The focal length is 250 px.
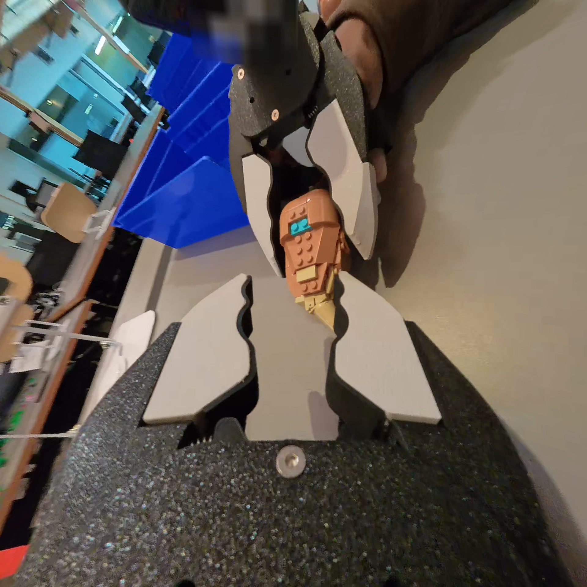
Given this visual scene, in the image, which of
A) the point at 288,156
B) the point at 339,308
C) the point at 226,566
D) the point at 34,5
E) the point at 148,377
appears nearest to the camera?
the point at 226,566

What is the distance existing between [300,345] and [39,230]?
416.7 centimetres

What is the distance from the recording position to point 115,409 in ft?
0.21

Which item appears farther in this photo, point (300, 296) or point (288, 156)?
point (288, 156)

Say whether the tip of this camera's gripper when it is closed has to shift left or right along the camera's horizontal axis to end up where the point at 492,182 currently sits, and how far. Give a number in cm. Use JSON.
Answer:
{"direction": "right", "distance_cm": 12.9}

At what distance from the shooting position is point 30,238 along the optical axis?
2747 mm

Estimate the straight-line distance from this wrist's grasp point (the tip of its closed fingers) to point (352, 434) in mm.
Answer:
98

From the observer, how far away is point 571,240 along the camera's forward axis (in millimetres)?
125

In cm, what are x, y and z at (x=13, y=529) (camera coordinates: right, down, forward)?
(-118.9, 100.3, 104.5)

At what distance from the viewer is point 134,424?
0.198 feet

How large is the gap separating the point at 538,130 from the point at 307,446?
225mm

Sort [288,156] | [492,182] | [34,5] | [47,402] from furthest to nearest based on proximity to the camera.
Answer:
[34,5]
[47,402]
[288,156]
[492,182]

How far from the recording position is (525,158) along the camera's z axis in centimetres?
15.2

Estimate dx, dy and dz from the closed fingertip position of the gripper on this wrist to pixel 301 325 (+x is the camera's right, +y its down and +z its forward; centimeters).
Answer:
(0.8, 3.7, 6.8)

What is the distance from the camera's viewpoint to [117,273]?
6.048ft

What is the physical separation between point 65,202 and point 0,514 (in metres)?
1.58

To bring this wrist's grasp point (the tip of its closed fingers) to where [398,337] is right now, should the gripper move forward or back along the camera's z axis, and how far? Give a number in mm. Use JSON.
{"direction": "back", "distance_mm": 59}

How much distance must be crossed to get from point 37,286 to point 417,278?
270.0 cm

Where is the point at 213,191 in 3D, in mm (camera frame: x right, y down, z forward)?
(-86, -109, 263)

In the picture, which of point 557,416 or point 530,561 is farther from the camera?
point 557,416

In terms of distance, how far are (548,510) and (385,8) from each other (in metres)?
0.29

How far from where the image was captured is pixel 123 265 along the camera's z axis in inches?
75.62

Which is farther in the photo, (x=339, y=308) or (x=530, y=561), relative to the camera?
(x=339, y=308)

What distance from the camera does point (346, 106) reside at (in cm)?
13.8

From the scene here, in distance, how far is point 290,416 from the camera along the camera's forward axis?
0.610 feet

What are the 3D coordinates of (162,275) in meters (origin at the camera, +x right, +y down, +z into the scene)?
(-0.241, -0.032, 0.455)

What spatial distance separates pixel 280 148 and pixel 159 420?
195mm
